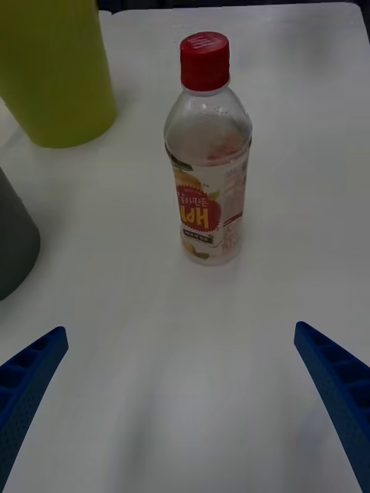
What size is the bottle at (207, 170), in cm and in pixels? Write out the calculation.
Physical size ≈ 20.8 cm
Opposite edges: (207, 31), (207, 264)
Size in pixels = 264 - 31 = 233 px
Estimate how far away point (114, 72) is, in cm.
60.4
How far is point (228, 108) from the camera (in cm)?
20.4
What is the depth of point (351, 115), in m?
0.456
